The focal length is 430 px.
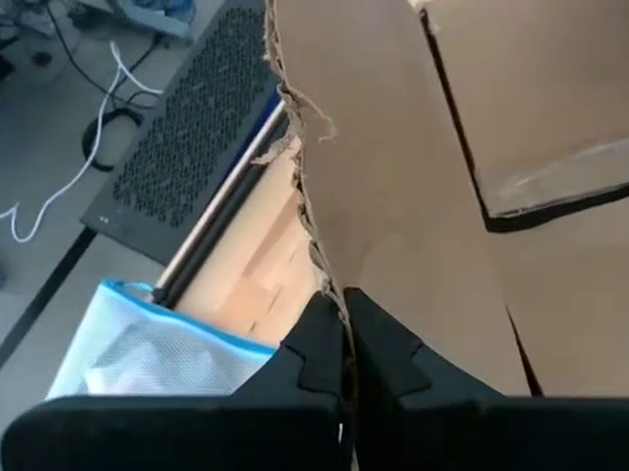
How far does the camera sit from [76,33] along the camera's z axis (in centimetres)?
194.5

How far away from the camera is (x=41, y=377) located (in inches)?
51.85

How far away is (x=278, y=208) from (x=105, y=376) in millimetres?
271

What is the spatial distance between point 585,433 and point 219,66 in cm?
92.8

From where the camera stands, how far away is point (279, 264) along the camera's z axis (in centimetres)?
50.0

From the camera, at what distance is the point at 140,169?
806mm

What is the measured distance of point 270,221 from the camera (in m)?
0.524

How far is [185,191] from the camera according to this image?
2.494ft

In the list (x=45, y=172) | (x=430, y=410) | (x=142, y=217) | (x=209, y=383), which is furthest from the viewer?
(x=45, y=172)

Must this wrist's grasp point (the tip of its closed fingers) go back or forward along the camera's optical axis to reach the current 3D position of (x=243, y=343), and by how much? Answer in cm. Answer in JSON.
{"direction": "forward", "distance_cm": 35.4}

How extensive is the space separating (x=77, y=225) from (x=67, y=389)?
1248 mm

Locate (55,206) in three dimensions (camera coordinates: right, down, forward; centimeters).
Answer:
(-99.2, -11.3, 158.5)

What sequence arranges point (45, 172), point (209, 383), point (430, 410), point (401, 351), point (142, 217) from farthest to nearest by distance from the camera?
point (45, 172)
point (142, 217)
point (209, 383)
point (401, 351)
point (430, 410)

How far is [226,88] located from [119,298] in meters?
0.512

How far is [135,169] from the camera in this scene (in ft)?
2.653

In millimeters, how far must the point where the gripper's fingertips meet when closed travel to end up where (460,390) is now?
52

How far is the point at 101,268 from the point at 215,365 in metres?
1.159

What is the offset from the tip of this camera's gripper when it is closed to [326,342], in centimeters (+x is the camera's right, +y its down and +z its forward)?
(-0.4, -0.1, -3.5)

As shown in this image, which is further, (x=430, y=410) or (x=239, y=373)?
(x=239, y=373)

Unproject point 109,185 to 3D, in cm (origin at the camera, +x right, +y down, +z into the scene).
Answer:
(-39.9, -9.8, 81.1)

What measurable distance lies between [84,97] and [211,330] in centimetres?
172.9

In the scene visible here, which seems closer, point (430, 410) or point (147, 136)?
point (430, 410)

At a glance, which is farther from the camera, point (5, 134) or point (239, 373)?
point (5, 134)

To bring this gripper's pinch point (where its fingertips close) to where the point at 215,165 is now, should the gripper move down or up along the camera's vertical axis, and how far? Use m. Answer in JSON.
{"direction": "up", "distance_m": 0.147}

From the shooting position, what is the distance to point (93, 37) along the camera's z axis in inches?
74.88

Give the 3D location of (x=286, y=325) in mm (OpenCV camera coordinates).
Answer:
(-32, 100, 470)

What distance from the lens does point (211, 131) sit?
80.1cm
